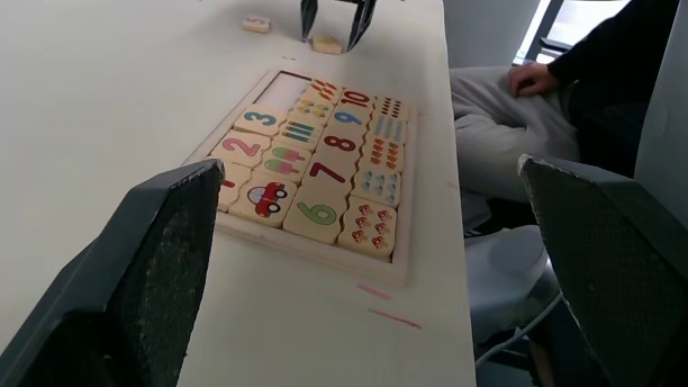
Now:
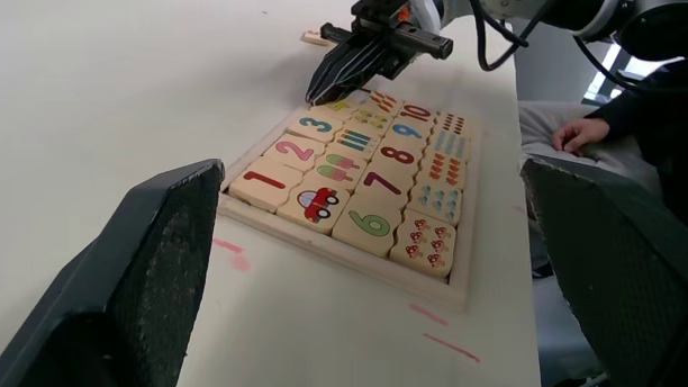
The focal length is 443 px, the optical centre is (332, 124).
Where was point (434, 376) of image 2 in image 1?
[381, 346]
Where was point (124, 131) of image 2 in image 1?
[66, 141]
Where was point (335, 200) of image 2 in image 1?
[284, 194]
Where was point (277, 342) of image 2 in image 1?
[239, 334]
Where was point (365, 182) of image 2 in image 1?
[311, 173]
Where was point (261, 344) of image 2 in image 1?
[225, 338]
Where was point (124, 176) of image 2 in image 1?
[72, 189]
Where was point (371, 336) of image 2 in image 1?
[324, 318]
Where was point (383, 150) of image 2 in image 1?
[326, 139]
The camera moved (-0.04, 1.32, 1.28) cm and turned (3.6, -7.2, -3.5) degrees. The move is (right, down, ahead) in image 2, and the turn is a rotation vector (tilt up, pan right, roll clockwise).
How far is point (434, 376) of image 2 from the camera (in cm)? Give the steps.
In image 1: (381, 346)
Lens distortion: small
Without the rotation = (381, 346) rotated by (-3.6, 7.2, 3.5) degrees = (426, 392)
Shift in y = 392 - 376 = 16 px
Pixels from centre = 392 - 124 = 268 px
Depth = (focal length · move down - pixels from centre · move ahead) / shift = (443 · 1.32 - 268 · 1.28) / 16 = (584.76 - 343.04) / 16 = 241.72 / 16 = 15.1 cm
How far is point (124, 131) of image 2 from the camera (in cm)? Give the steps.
In image 1: (66, 141)
Lens distortion: small
Without the rotation = (66, 141) rotated by (-3.6, 7.2, 3.5) degrees = (135, 153)
Shift in y = 153 - 131 = 22 px
Pixels from centre = 153 - 124 = 29 px
Depth = (focal length · move down - pixels from centre · move ahead) / shift = (443 · 1.32 - 29 · 1.28) / 22 = (584.76 - 37.12) / 22 = 547.64 / 22 = 24.9 cm
